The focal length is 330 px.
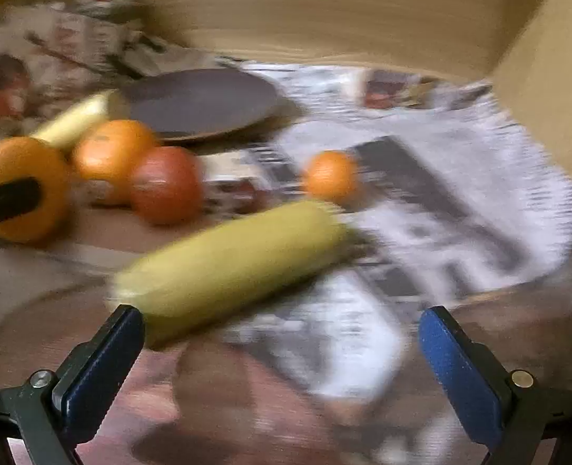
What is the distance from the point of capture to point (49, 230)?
0.542 feet

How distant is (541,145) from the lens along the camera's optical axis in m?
0.24

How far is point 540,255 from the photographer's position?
0.20 m

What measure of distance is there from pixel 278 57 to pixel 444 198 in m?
0.31

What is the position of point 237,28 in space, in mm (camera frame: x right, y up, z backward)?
(-67, 281, -384)

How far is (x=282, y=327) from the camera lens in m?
0.14

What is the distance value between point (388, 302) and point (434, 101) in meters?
0.36

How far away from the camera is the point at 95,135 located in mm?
191

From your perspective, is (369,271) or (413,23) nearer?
(369,271)

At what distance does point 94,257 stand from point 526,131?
402mm

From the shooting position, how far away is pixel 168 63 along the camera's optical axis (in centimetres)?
38.1

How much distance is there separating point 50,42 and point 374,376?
491 millimetres

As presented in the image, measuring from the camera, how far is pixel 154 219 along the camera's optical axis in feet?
0.58

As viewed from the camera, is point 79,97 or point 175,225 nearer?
point 175,225

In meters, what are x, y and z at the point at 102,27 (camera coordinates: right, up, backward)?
(-0.227, 0.252, -0.298)

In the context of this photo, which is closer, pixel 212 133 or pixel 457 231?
pixel 457 231

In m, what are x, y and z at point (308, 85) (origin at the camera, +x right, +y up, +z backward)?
(0.031, 0.196, -0.406)

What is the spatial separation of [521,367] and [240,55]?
468mm

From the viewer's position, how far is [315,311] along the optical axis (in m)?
0.15

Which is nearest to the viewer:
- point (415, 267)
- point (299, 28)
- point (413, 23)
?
point (415, 267)

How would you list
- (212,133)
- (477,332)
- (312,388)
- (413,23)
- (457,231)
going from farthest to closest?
(413,23) → (212,133) → (457,231) → (477,332) → (312,388)

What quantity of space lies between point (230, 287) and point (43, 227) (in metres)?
0.13

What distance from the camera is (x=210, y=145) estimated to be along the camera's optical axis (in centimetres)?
26.7
